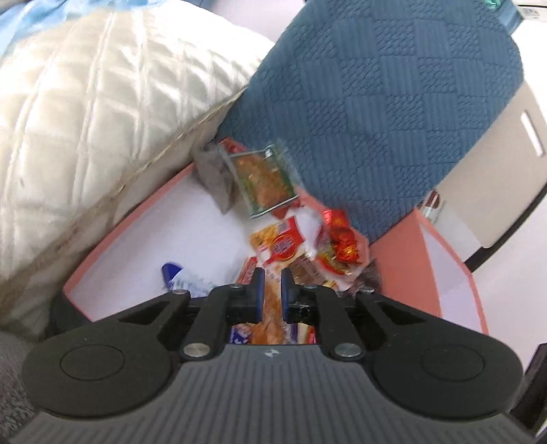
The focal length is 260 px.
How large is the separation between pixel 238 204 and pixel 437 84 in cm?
33.7

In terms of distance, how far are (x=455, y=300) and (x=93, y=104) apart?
29.41 inches

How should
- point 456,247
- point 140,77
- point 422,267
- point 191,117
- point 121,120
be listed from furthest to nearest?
point 456,247 > point 422,267 > point 191,117 > point 140,77 > point 121,120

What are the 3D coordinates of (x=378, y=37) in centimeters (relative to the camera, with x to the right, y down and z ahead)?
(13.8, -23.9, 26.4)

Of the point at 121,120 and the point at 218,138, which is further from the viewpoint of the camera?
the point at 218,138

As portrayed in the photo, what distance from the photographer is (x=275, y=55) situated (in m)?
0.304

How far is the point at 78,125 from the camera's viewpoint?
0.130m

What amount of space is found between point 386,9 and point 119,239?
0.421 m

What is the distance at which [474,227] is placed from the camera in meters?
0.447

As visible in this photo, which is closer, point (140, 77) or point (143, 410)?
point (143, 410)

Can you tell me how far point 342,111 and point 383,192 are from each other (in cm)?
14.9

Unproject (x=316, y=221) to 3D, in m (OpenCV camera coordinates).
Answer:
(0.067, 0.009, 0.426)

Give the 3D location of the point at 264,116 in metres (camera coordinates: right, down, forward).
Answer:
(-0.016, -0.145, 0.358)

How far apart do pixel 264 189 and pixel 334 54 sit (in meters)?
0.216

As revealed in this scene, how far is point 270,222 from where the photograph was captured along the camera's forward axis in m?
0.364

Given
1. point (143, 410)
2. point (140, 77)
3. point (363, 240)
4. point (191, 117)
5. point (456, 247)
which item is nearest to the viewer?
point (143, 410)

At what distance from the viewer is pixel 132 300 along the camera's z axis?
208mm

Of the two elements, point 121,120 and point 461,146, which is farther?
point 461,146

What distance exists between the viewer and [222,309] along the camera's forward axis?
8.4cm

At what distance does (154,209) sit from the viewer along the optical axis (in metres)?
0.259

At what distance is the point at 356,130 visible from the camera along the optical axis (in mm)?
349

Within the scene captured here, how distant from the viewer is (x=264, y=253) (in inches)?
12.96

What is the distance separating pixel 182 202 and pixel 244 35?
0.402 metres
